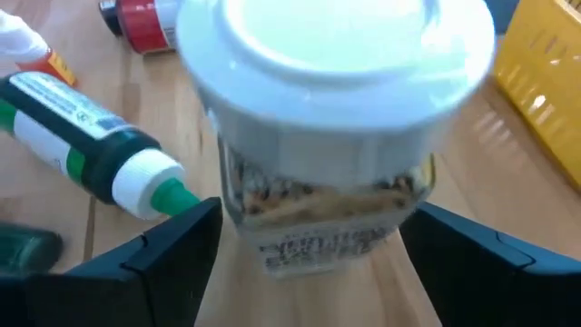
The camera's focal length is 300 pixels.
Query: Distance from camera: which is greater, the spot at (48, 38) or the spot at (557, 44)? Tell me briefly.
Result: Probably the spot at (48, 38).
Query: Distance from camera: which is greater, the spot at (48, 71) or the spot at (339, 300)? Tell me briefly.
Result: Probably the spot at (48, 71).
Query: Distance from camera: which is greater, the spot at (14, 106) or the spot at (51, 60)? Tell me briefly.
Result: Probably the spot at (51, 60).
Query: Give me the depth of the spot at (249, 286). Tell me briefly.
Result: Depth: 12.2 centimeters.
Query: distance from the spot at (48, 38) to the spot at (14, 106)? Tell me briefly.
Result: Approximately 10.3 centimeters.
